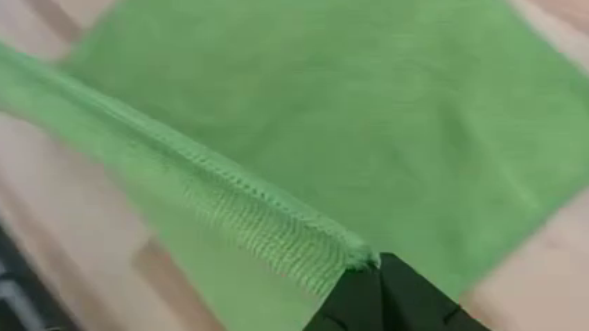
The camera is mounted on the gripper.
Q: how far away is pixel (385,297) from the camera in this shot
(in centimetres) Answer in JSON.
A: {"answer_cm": 8.1}
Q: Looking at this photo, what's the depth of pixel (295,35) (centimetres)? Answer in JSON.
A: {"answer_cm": 27.8}
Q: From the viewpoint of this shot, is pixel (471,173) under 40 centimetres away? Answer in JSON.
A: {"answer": true}
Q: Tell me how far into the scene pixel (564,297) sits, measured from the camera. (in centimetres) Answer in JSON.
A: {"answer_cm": 19.8}
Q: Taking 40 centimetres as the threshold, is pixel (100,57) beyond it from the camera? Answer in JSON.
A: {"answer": false}
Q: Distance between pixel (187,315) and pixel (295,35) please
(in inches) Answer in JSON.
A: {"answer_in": 7.0}
